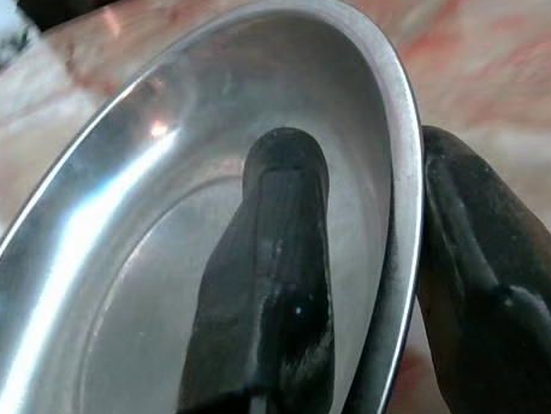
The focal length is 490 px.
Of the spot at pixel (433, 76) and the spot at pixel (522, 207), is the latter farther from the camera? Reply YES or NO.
NO
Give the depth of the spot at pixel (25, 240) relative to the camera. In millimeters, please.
204mm
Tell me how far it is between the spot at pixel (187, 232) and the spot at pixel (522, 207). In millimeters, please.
135mm
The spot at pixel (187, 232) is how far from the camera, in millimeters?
184mm
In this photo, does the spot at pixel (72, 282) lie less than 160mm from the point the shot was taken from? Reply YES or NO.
NO
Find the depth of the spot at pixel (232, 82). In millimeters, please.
178mm
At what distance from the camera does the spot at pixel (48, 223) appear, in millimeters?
206mm
